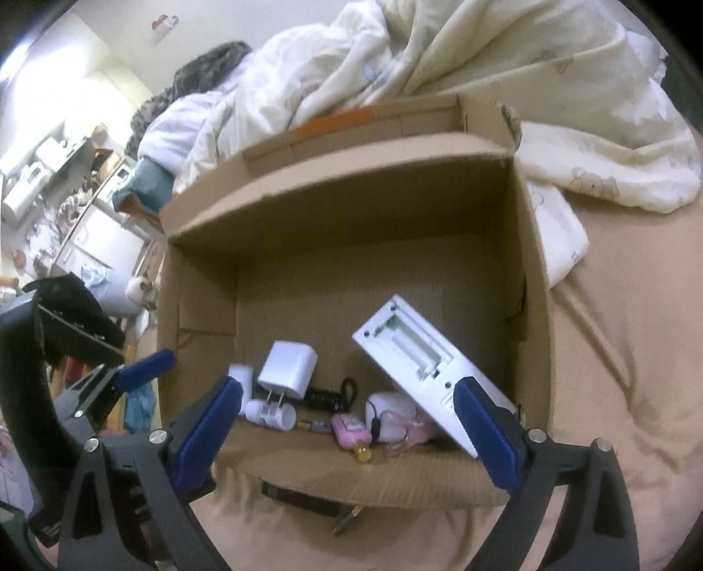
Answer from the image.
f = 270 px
What's the depth to the open cardboard box at (535, 245) in cm? 10.6 centimetres
93 centimetres — is the surface at (177, 126) closer than that to the camera? Yes
Give the depth of the leaning white remote-like case relative to the camera. [cm] 17.5 centimetres
Give a pixel on a pink perfume bottle, and its distance along the optical axis in cm. (351, 432), 18.9 centimetres
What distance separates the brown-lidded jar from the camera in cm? No brown-lidded jar visible
Compare the surface at (377, 356) with the surface at (298, 237): which one is closer to the camera? The surface at (377, 356)
